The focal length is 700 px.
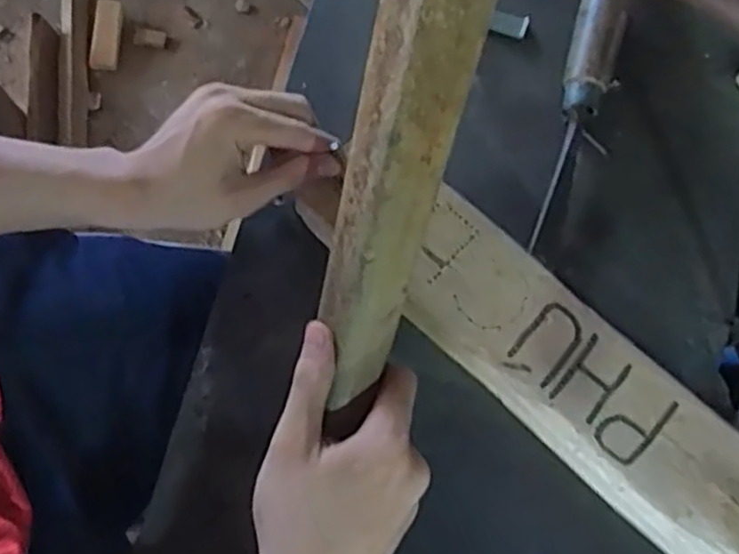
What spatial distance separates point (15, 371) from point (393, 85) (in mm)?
297

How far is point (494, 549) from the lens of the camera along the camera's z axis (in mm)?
419

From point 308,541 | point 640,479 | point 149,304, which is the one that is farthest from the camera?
point 149,304

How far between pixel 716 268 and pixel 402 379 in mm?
255

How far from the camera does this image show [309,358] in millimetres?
362

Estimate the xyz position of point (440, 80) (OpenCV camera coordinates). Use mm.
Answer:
(33, -97, 351)

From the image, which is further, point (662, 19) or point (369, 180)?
point (662, 19)

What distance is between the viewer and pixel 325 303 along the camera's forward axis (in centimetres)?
37.1

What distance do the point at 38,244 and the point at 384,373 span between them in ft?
0.818

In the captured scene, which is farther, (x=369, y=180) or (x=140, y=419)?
(x=140, y=419)

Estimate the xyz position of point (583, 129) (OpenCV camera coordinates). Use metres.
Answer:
(0.141, -0.100, 0.500)

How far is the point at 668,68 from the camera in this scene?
1.722 ft

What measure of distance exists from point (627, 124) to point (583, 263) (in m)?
0.105

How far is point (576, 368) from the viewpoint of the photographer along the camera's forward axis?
16.92 inches

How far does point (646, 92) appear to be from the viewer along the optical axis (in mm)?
520

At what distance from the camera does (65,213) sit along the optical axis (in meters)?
0.398

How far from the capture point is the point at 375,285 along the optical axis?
0.361 metres

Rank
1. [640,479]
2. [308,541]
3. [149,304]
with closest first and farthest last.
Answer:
[308,541] < [640,479] < [149,304]

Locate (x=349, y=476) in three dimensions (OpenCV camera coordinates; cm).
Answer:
(-1.1, 9.5, 34.0)

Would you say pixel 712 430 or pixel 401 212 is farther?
pixel 712 430

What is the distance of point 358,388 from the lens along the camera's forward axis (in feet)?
1.224

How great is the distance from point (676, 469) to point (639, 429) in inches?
1.05

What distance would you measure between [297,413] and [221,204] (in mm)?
135
